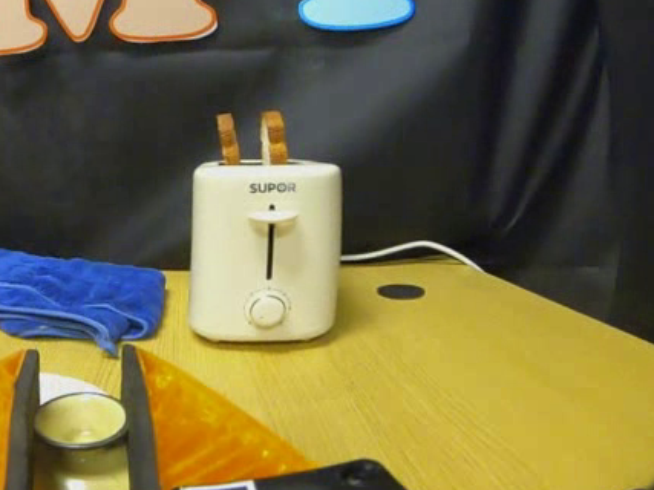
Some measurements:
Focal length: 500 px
(1) Which object, the surface at (432,450) or the folded blue towel at (8,291), has more distance to the camera?
Solution: The folded blue towel at (8,291)
(2) Work out how far the white toaster at (264,248) is from the camera's viewpoint.
Solution: 0.414m
(3) Please compare the teacup lid at (80,418) and the surface at (143,80) and say which is nearer to the camera.
Solution: The teacup lid at (80,418)
(4) What's the distance to the surface at (478,156) from the camera position?
Solution: 0.741m
(5) What's the 3D distance the teacup lid at (80,418) to the folded blue towel at (8,291)?
Solution: 0.383m
(6) Am I right that the surface at (179,443) is closer to the camera than the surface at (43,35), or not? (Y/N)
Solution: Y
